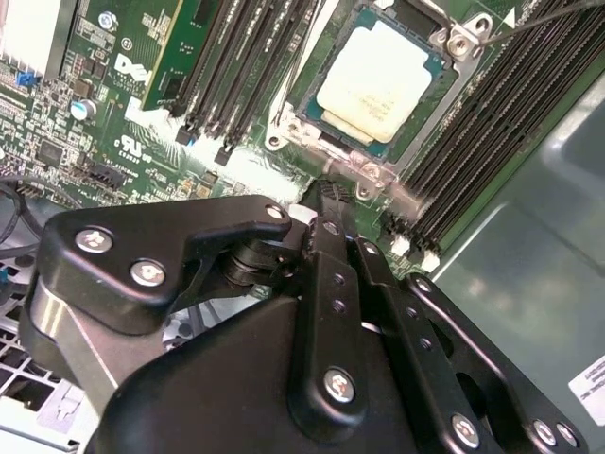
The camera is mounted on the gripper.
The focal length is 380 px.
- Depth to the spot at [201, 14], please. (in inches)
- 6.0in.
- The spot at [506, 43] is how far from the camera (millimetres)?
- 169mm.
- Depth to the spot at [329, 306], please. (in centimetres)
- 8.1cm.
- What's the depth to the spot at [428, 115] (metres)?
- 0.184m.
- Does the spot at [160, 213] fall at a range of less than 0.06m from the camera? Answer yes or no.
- No.
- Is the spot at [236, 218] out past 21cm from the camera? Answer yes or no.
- No.
